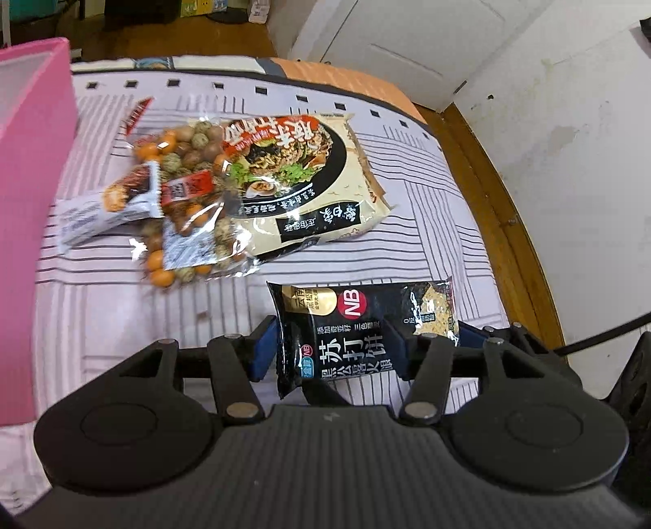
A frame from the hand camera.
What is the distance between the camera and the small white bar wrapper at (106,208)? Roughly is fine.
0.17 meters
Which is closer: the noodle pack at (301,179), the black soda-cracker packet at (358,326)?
the black soda-cracker packet
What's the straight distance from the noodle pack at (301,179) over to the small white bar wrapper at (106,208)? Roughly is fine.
0.16 meters
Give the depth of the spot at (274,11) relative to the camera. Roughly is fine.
1.12 meters
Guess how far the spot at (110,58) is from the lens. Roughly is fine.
0.74 meters
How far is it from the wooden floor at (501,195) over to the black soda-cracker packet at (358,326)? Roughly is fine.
1.49 meters
